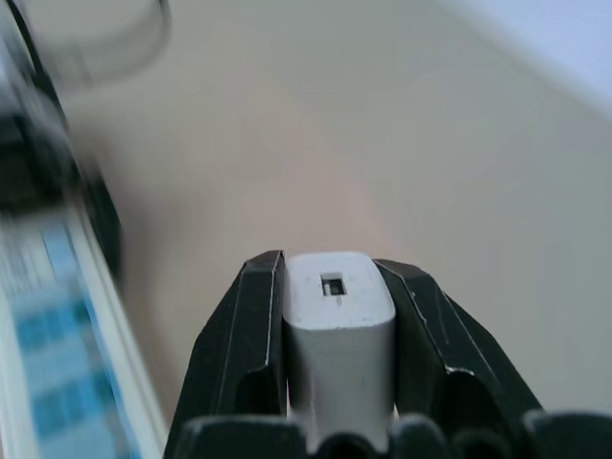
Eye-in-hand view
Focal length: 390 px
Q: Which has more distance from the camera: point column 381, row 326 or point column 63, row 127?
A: Point column 63, row 127.
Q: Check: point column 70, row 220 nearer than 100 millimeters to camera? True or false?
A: False.
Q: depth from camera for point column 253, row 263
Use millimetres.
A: 85 millimeters.
